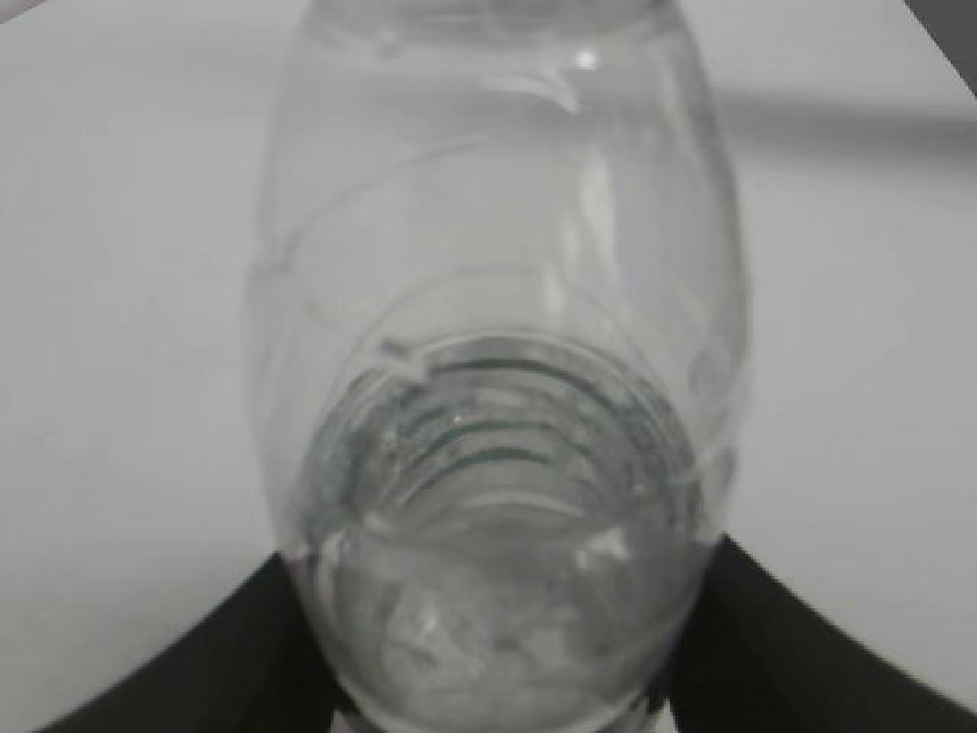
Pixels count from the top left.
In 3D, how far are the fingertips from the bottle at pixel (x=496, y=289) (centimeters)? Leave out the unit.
16
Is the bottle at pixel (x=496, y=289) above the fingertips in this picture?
yes
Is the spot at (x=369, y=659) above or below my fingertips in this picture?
below
